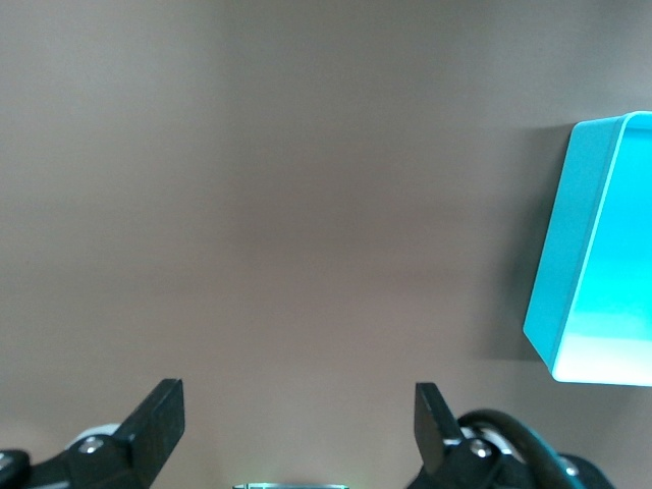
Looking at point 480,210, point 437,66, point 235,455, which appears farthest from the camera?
point 235,455

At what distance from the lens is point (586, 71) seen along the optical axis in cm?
47.2

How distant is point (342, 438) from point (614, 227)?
1.663 ft

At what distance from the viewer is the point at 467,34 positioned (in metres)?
0.46

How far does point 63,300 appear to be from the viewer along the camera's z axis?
21.83 inches

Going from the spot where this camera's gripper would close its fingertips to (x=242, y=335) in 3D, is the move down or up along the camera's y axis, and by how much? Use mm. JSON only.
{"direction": "down", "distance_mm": 71}

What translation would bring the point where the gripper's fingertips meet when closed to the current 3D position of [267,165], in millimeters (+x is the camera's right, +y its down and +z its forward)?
(-67, -162, 337)

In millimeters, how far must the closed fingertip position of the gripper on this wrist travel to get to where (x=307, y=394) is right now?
473

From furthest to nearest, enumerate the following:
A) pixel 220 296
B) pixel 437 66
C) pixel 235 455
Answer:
pixel 235 455
pixel 220 296
pixel 437 66

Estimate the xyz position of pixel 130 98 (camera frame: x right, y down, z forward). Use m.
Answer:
(-0.240, -0.180, 0.475)

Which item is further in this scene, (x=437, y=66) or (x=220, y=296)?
(x=220, y=296)

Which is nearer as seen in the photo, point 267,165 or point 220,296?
point 267,165

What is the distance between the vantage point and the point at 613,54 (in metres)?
0.47

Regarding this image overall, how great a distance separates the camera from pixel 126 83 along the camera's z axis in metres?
0.47

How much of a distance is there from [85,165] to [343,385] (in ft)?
1.54

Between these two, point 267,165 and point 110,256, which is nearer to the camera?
point 267,165

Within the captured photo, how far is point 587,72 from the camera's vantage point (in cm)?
47.2

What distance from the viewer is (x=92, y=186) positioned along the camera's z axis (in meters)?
0.51

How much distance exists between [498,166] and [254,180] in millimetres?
315

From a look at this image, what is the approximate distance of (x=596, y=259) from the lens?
0.55m

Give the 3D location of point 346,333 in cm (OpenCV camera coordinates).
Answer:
(2.7, 12.7, 57.4)

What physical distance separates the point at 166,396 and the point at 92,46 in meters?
0.49

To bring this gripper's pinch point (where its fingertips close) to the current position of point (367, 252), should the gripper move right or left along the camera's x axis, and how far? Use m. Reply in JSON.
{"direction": "right", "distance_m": 0.063}

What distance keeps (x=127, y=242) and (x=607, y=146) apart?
59.6 centimetres

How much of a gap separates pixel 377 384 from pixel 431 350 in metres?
0.10

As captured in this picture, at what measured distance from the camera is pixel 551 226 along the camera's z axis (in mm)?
525

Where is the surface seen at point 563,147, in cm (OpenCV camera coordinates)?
(30.0, -12.6, 49.8)
